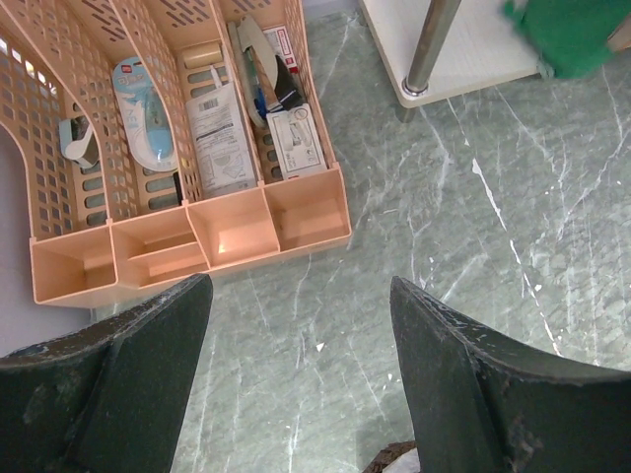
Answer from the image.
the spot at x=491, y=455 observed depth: 7 cm
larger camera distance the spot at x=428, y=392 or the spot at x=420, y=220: the spot at x=420, y=220
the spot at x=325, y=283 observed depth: 46 cm
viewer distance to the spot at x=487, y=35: 46 cm
